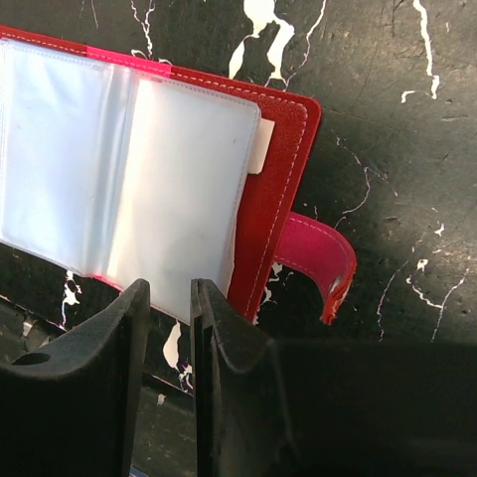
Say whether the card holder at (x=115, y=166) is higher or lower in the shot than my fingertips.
higher
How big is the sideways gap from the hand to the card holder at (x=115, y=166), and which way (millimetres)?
left 23mm
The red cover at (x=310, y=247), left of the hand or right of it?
right
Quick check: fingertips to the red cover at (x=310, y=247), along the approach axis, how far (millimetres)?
8mm
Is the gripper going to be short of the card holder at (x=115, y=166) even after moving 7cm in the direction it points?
no
